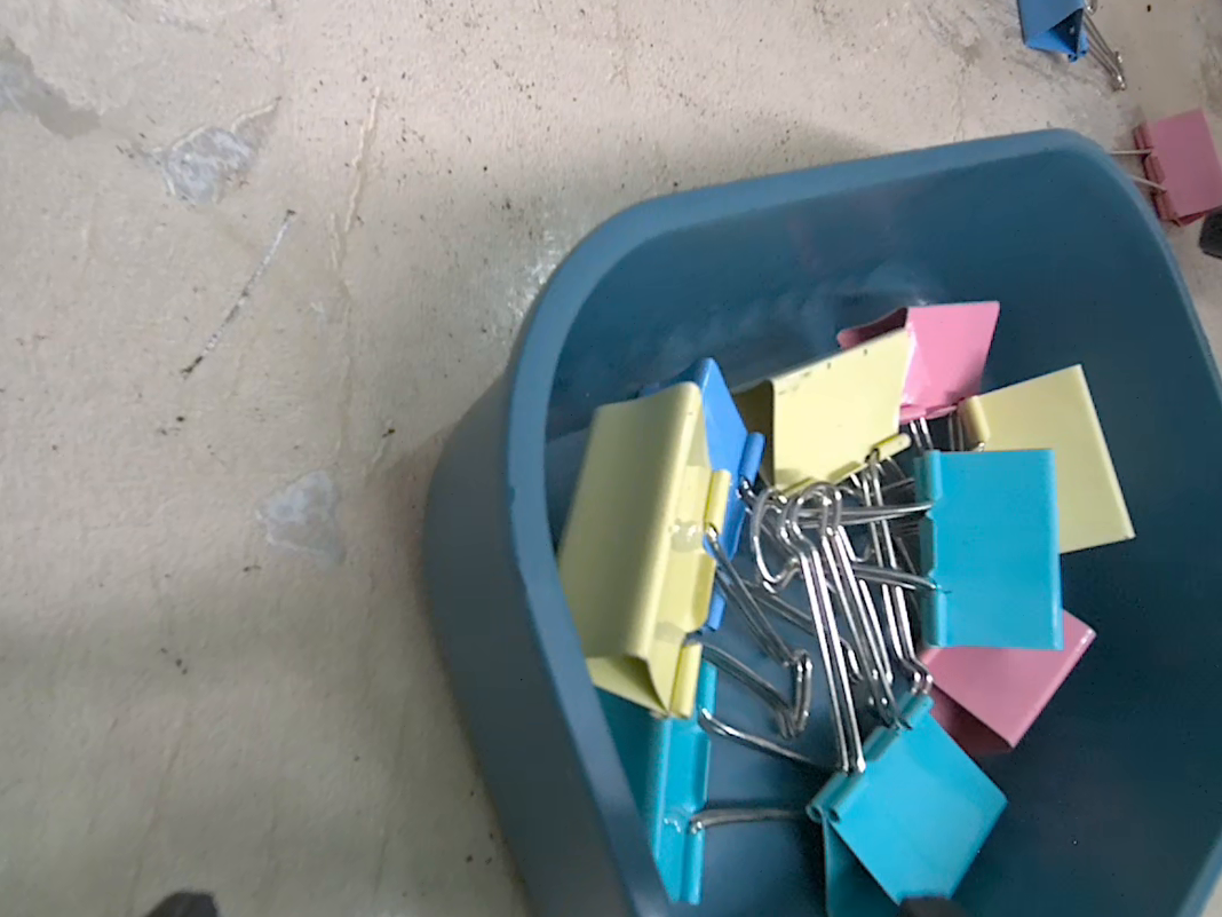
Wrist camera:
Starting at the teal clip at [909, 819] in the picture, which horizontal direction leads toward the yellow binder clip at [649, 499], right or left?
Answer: left
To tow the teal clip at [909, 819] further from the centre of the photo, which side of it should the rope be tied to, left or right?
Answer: right
